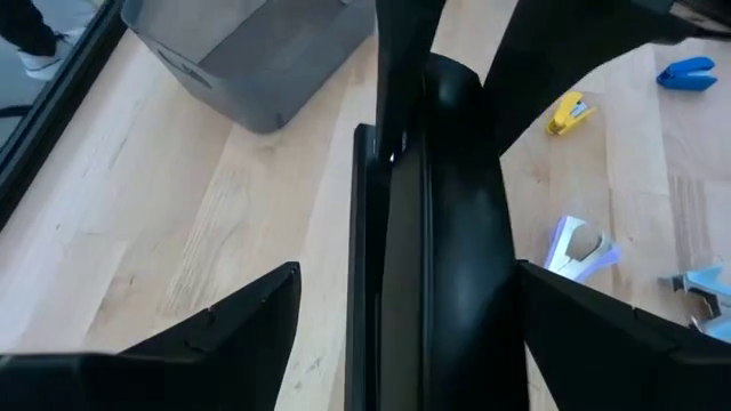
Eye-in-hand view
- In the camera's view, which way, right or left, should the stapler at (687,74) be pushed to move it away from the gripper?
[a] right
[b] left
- a
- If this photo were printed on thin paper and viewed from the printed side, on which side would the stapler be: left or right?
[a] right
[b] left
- a
